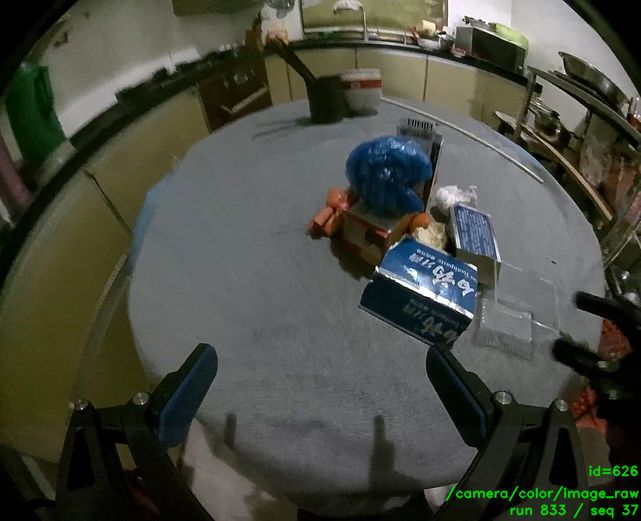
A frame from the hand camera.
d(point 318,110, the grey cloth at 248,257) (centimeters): 40
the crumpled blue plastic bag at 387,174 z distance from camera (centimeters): 19
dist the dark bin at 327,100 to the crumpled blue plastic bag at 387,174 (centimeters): 38
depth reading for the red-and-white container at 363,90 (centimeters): 42
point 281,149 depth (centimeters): 40
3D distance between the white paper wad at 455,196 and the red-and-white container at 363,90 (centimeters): 36
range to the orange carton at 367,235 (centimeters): 23
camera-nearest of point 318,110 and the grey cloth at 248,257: grey cloth at 248,257
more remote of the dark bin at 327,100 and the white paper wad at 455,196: dark bin
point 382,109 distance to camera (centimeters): 52
